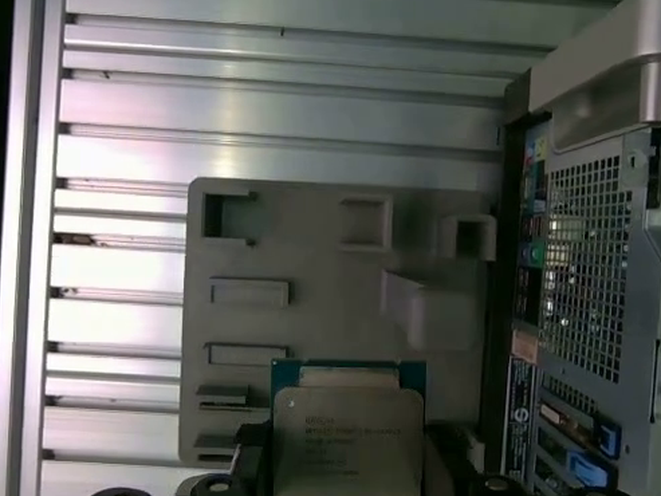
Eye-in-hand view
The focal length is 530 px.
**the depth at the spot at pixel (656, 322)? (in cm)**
22.7 centimeters

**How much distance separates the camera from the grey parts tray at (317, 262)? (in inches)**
14.9 inches

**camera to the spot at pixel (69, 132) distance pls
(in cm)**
37.6 centimeters

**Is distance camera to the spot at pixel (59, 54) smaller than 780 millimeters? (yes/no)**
yes

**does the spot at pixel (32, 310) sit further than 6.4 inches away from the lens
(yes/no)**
yes

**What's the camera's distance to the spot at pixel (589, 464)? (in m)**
0.264 meters

